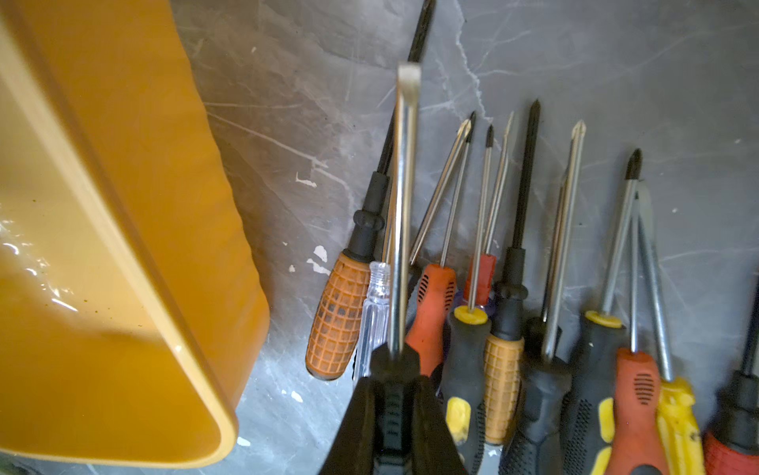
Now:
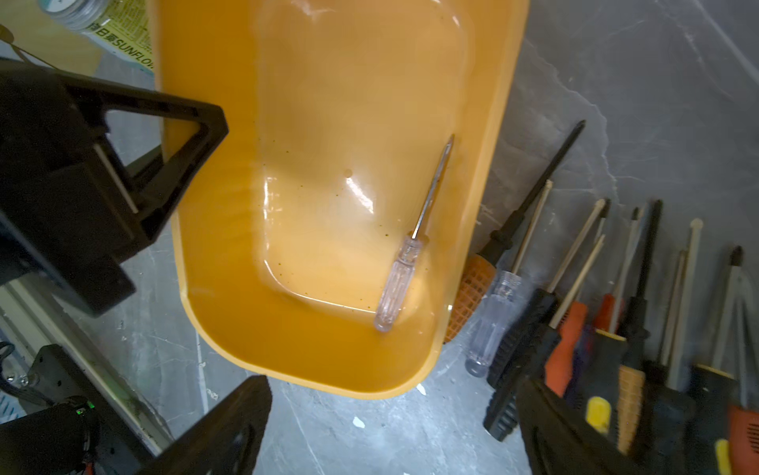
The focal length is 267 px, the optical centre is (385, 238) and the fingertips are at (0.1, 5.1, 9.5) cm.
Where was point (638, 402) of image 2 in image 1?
[515, 378]
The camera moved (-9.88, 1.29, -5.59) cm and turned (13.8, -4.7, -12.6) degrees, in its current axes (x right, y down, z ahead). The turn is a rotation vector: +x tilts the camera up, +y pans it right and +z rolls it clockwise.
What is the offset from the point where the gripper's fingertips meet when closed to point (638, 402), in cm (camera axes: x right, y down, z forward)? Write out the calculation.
Same point in image 1: (515, 378)
Lens distortion: small
With the camera's turn undone = (515, 378) rotated by (-13.8, 4.7, 12.6) degrees = (522, 520)
Parallax in y = 520 - 402 = 118 px
Pixels from centre = 520 - 238 = 282 px
Depth = (focal length * move down - pixels from centre * move ahead) / parallax = (267 * 1.29 - 282 * (-5.59)) / 118 = (344.43 - (-1576.38)) / 118 = 1920.81 / 118 = 16.3 cm
Right of the camera: about 15.5 cm
Down from the camera: about 9.4 cm
Offset = (right, down, depth) - fingertips = (15.5, 9.4, 16.3) - (0.1, 5.1, 9.5) = (15.4, 4.3, 6.8) cm
Between the fingers? no
